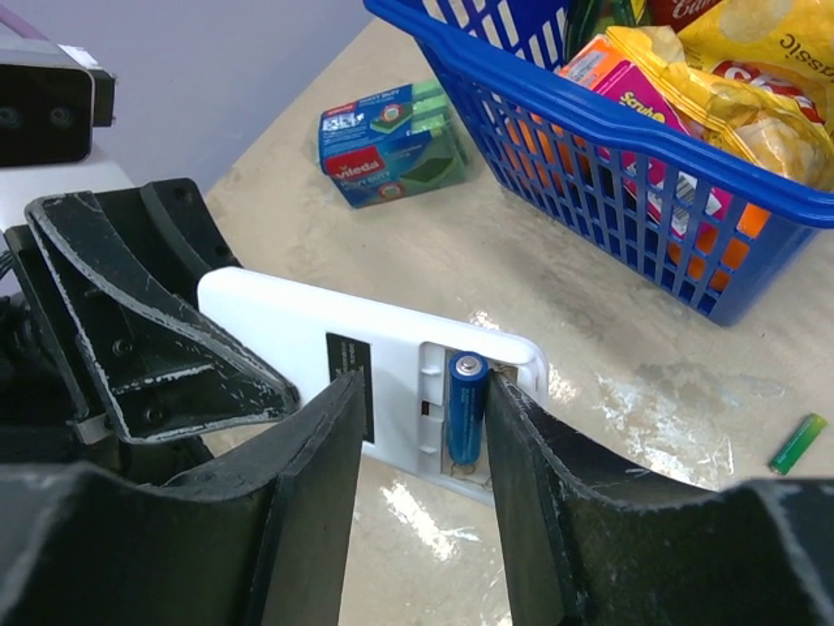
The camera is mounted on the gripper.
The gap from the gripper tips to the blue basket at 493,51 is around 18.3 cm.
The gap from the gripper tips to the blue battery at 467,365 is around 1.9 cm.
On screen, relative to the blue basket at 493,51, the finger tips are lower.
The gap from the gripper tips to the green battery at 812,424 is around 29.2 cm.
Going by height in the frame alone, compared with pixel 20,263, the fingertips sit lower.
